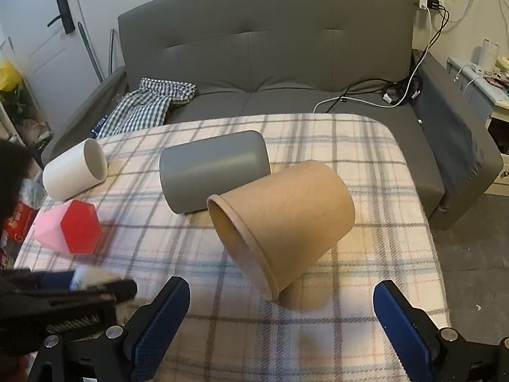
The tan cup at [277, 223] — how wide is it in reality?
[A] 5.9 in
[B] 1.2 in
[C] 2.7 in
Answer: C
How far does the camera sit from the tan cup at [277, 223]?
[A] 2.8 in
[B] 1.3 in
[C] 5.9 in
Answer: C
